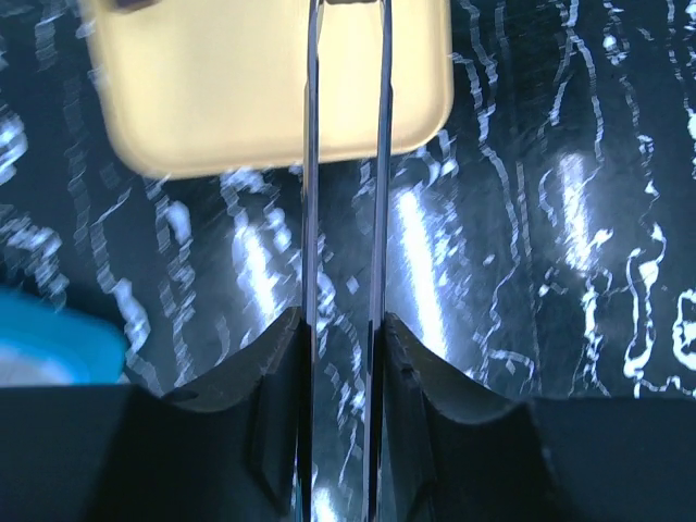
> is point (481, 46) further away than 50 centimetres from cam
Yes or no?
no
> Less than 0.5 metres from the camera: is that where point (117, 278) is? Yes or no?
yes
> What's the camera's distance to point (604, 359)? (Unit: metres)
0.330
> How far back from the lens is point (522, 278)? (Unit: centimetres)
31.4
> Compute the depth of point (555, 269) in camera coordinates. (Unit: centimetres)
31.2
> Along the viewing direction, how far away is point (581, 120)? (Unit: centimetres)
28.8
